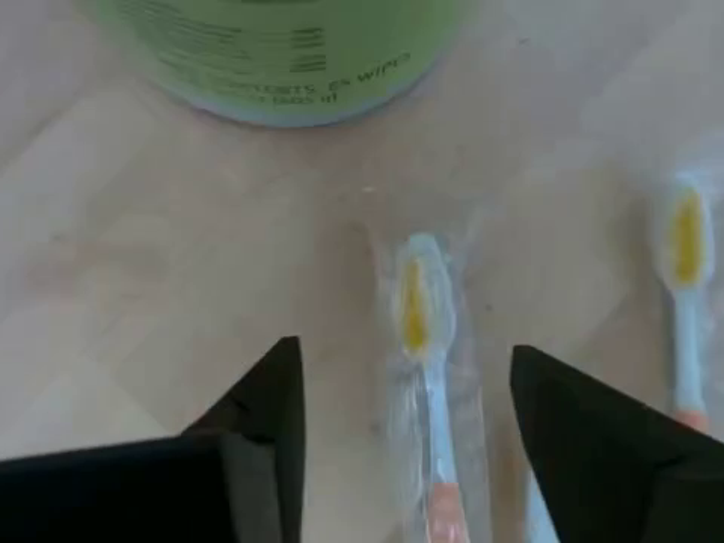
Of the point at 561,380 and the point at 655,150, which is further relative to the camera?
the point at 655,150

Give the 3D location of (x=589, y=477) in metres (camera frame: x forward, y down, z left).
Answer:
(0.072, 0.032, -0.035)

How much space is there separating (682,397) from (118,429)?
0.508ft

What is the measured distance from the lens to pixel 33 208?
0.128 m

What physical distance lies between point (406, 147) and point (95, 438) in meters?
0.112

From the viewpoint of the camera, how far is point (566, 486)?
7.9cm

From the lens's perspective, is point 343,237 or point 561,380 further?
point 343,237

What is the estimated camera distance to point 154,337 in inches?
5.12

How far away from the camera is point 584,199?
0.425ft

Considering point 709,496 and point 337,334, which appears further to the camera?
point 337,334

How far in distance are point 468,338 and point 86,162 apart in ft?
0.357

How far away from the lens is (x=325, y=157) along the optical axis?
12.8 centimetres

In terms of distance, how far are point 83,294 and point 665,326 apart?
157 millimetres

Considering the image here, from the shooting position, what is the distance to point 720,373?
0.433 ft

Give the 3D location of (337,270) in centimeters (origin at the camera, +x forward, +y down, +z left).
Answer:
(13.0, 0.0, 0.6)

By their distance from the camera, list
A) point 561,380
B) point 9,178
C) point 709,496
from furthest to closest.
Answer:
point 9,178, point 561,380, point 709,496

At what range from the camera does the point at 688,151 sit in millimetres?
129

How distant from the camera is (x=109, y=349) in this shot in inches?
5.12

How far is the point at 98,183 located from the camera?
0.128m

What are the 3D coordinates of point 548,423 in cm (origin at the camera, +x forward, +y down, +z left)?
(8.6, 2.7, -3.4)

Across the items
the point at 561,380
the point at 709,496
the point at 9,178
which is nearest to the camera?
the point at 709,496

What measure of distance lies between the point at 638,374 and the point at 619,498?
0.259 feet

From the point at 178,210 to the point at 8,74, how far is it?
0.053 m
